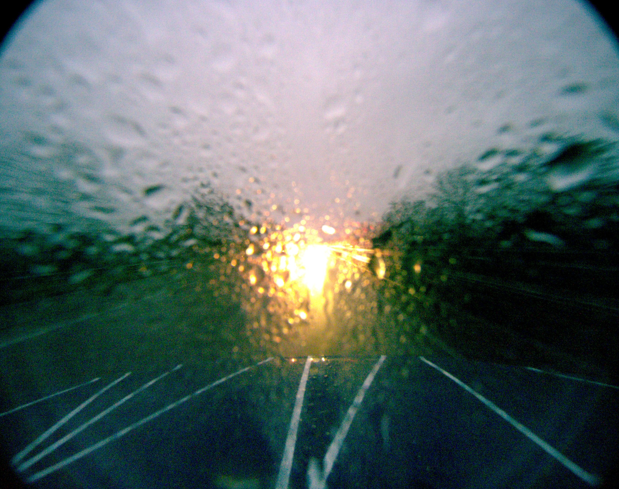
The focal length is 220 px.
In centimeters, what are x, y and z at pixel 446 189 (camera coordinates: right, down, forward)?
(1755, -736, 2810)

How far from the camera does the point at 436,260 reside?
764cm

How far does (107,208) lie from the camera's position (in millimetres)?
13196

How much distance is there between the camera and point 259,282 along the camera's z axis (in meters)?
9.99

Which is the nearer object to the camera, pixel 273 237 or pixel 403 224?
pixel 403 224

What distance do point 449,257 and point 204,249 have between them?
34.7 meters

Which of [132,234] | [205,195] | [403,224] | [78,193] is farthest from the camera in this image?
[403,224]

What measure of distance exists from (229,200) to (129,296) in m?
29.8

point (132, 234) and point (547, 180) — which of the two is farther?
point (132, 234)

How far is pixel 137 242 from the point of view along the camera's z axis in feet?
132

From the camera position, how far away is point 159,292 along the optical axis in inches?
333

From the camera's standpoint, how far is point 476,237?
2994 centimetres

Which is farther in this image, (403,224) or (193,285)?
(403,224)

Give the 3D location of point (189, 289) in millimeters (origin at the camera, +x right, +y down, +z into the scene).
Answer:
(-4993, 1730, 8966)

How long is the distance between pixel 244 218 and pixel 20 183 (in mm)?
25598

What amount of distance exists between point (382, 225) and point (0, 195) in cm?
6266

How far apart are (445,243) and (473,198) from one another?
827 centimetres

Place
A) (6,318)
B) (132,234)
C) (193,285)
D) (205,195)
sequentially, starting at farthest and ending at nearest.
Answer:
(132,234) > (205,195) > (193,285) > (6,318)

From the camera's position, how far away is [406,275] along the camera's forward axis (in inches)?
270

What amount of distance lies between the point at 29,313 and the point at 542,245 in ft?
106

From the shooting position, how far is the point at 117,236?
126ft

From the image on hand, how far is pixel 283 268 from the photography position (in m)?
15.5

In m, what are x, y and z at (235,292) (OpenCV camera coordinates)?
(-2.77, 1.67, 7.96)
